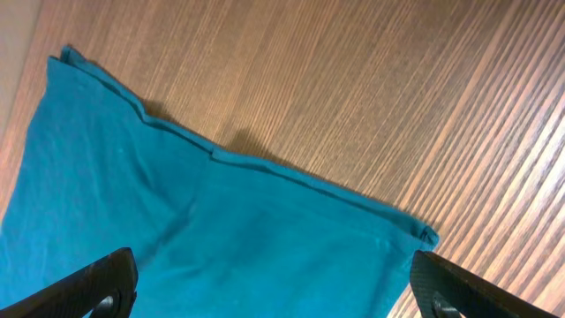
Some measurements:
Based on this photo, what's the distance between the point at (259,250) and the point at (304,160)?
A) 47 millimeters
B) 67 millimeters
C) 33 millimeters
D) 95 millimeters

D

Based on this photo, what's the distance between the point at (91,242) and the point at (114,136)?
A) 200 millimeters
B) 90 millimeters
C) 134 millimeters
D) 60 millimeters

C

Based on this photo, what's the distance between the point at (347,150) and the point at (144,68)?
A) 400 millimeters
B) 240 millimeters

B

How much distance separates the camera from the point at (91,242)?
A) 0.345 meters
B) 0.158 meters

A

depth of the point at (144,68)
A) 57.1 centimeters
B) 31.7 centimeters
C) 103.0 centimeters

B

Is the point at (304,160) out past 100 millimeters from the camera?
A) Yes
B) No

A

